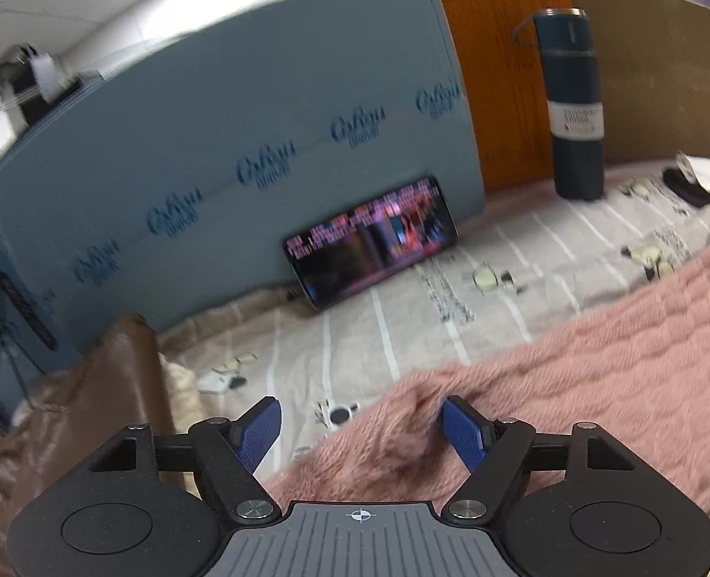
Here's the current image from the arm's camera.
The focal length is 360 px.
Q: Does the sweater at (604, 363) or the bottle at (573, 106) sit farther from the camera?
A: the bottle
Q: The sheet at (531, 251) — depth?
A: ~0.310 m
Q: Is distance camera to point (319, 51) smaller than 0.1 m? True or false?
A: false
Q: closer to camera: point (482, 30) or point (670, 392)?
A: point (670, 392)
Q: depth check: point (438, 239) beyond point (197, 161)? True or false?
A: true
